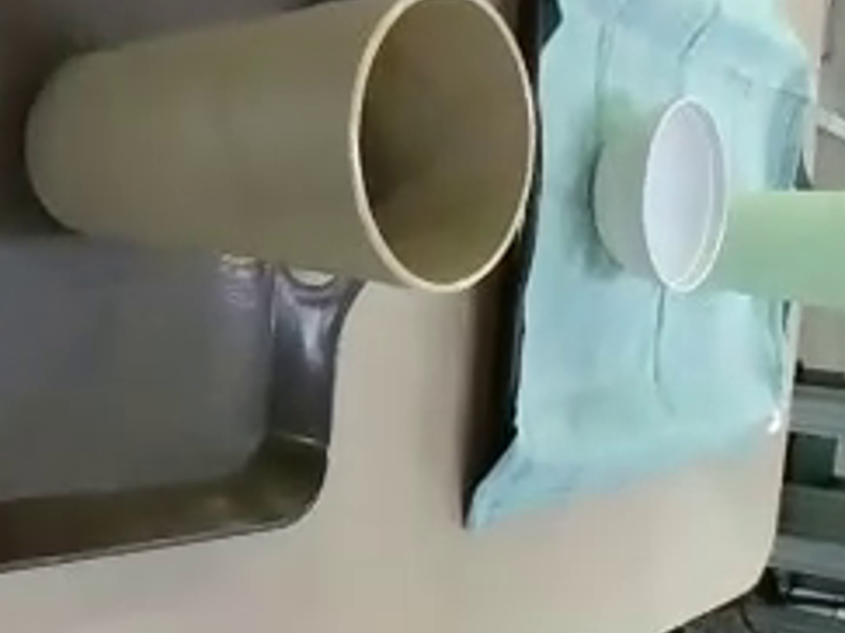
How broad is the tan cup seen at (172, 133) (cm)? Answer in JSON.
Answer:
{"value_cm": 6.9}
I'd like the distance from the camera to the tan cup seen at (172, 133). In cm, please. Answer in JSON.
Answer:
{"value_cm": 35.3}
